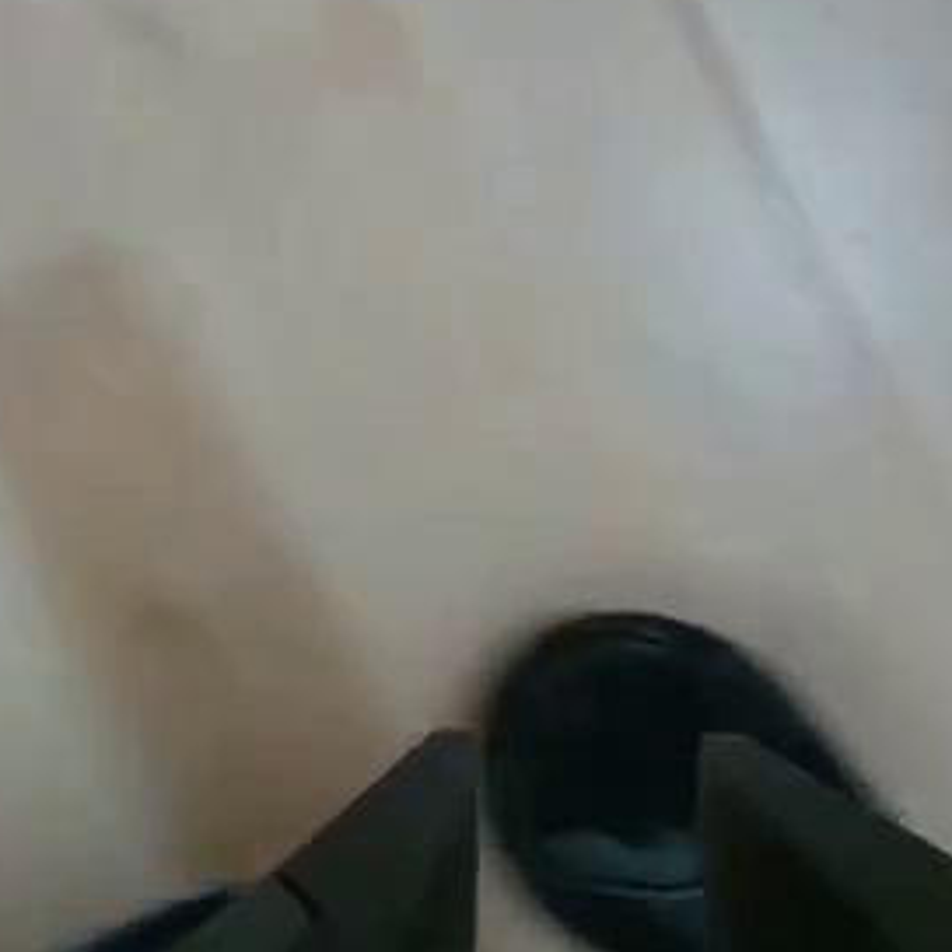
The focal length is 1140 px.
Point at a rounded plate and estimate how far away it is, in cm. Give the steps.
Pixel: (628, 782)
Edge pixels: (548, 911), (748, 659)
Size in pixels = √((748 − 548)² + (911 − 659)²) = 322 px
Real size ≈ 5.1 cm
Distance = focal length × real size / size in pixels = 1140 × 5.1 / 322 = 18.1 cm
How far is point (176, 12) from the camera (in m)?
0.189
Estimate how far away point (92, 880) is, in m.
0.193
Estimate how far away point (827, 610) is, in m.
0.179
